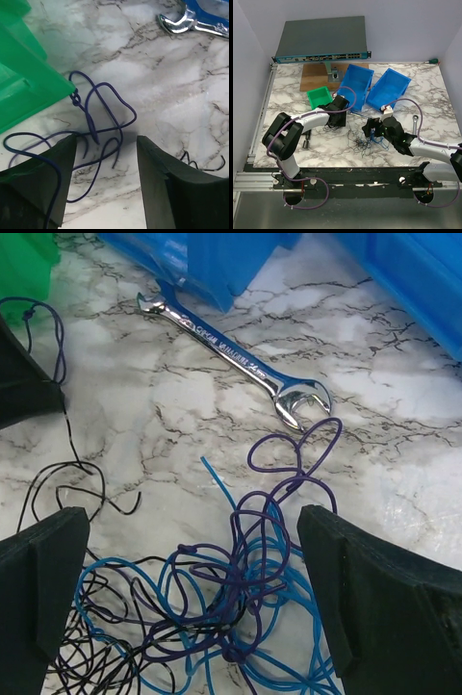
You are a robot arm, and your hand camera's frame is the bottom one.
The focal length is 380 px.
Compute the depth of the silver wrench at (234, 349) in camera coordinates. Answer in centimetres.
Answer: 22.5 centimeters
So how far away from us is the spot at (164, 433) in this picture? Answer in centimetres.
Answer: 23.0 centimeters
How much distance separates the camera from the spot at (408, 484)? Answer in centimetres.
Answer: 19.3 centimeters
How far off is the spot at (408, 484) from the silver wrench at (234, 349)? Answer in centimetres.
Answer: 12.1 centimeters
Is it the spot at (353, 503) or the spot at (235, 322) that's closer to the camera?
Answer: The spot at (353, 503)
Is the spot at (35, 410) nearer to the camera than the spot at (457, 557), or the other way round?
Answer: The spot at (457, 557)
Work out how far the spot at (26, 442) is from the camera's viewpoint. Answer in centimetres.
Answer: 25.5 centimeters
